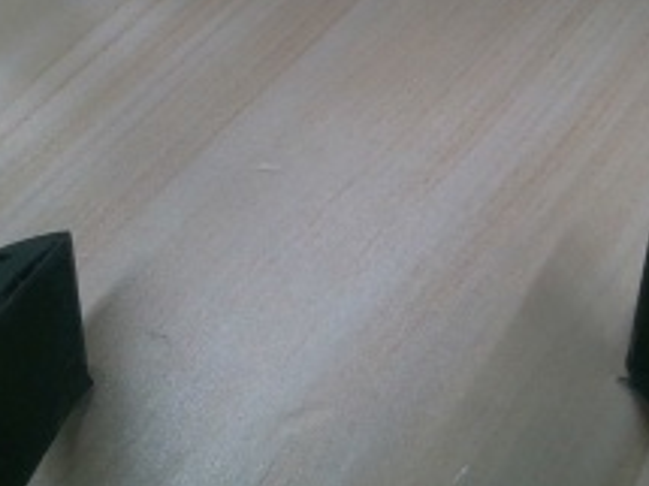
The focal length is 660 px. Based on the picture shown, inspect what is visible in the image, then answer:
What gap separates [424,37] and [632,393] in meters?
0.077

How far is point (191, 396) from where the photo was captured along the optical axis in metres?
0.099

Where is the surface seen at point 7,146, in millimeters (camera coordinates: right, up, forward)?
(-58, 18, 117)

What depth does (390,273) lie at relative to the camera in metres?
0.110

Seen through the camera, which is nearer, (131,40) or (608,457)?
(608,457)

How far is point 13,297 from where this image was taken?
7.0 cm

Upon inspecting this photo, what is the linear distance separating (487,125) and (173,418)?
3.03 inches

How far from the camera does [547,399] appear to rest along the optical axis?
0.334 ft

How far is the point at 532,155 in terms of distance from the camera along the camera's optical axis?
0.400ft

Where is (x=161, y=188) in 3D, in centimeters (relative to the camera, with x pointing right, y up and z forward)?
(-2.9, 1.0, 11.5)

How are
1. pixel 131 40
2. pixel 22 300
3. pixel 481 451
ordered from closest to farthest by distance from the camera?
pixel 22 300, pixel 481 451, pixel 131 40

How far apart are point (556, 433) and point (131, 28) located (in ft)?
0.355

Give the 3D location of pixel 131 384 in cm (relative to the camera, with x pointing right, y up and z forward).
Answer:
(-3.0, -2.2, 9.9)

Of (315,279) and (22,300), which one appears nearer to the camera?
(22,300)

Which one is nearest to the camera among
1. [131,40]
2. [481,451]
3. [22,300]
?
[22,300]

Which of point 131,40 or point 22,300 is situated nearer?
point 22,300

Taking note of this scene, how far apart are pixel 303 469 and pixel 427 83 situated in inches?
2.98

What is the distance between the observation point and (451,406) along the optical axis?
0.101 metres

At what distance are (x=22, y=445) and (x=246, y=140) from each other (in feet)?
0.218

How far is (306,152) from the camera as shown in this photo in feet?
0.393

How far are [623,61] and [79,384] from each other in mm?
118

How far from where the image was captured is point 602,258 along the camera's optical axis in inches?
4.46

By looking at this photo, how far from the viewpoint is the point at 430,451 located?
0.320ft
